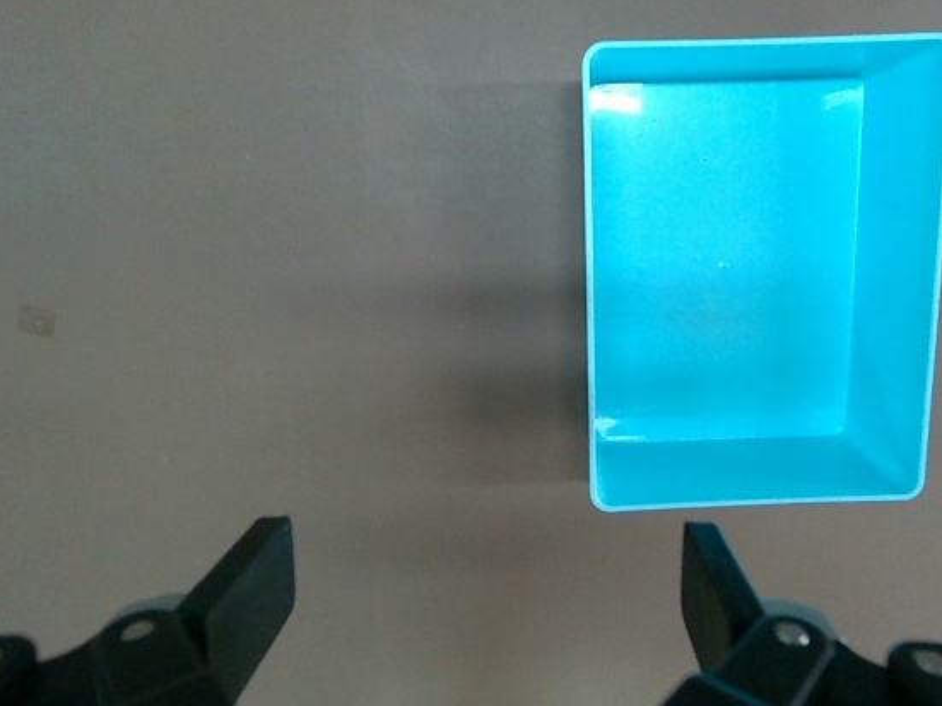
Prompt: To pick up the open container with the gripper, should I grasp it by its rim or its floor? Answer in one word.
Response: Rim

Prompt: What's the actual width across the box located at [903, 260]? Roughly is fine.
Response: 252mm

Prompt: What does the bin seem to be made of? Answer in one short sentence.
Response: It seems to be made of smooth, shiny plastic.

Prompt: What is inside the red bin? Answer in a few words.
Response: The bin is blue, and looks empty.

